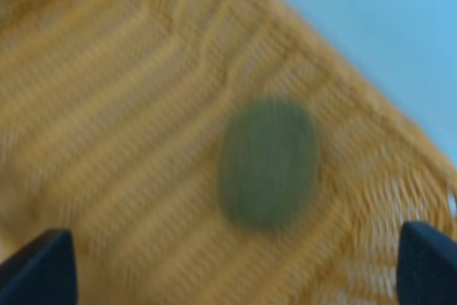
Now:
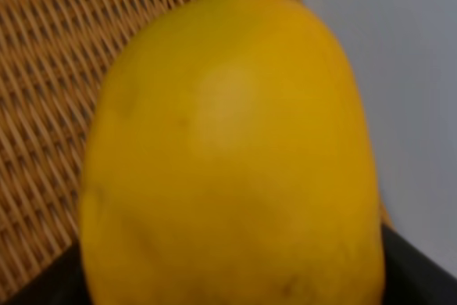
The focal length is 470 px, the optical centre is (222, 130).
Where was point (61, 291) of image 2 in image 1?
on the gripper
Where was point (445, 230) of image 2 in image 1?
out of view
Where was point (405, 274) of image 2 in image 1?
on the gripper
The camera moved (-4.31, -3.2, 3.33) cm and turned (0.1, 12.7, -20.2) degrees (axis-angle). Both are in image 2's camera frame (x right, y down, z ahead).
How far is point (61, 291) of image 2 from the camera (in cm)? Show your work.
Match in image 1: it moves with the camera, so can't triangulate
Depth: about 7.9 cm
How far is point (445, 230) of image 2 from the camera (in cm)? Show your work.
Match in image 1: out of view, so can't triangulate
Depth: about 26.7 cm
